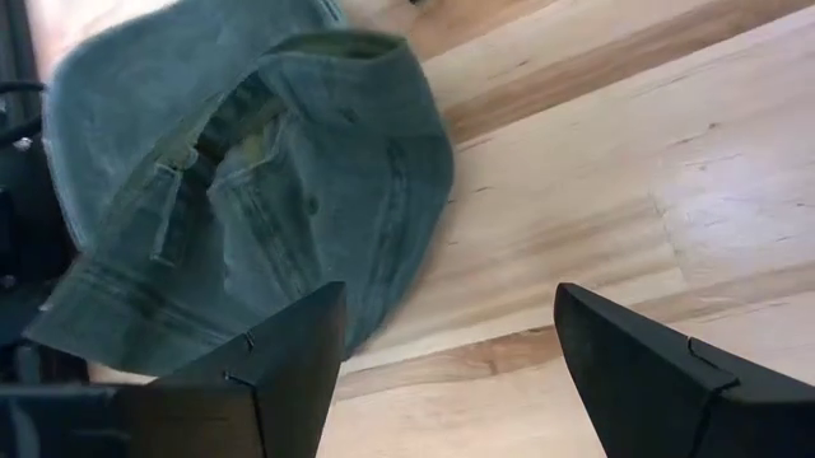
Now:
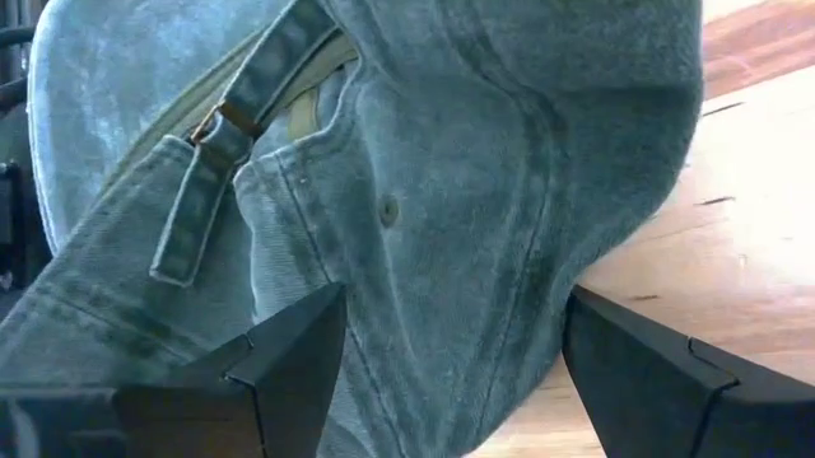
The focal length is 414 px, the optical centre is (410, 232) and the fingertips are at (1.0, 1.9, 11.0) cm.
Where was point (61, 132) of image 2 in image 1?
[76, 167]
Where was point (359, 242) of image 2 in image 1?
[295, 225]
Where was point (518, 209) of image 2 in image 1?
[388, 199]
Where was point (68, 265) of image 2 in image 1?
[100, 254]
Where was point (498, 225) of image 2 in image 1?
[378, 209]
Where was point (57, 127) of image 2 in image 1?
[72, 163]
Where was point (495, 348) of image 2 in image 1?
[378, 277]
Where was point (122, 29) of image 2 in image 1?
[112, 91]
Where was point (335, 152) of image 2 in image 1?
[277, 170]
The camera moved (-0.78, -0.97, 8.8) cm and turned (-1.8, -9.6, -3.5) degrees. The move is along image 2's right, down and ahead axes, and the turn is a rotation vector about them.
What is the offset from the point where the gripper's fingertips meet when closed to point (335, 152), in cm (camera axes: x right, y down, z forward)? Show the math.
Match in image 1: (277, 170)
Lens distortion: small, but the shift is too small to rely on once the turn is undone
Depth ≈ 12.3 cm
Right of the camera = (x − centre x) × depth / focal length = (335 − 410) × 12.3 / 414 = -2.2 cm
Down from the camera = (y − centre y) × depth / focal length = (152 − 232) × 12.3 / 414 = -2.4 cm
From the fingertips = (right, down, depth) − fingertips = (-2.2, -2.4, 12.3) − (1.0, 1.9, 11.0) = (-3.2, -4.3, 1.3) cm
Would the fingertips close on that exact spot? no
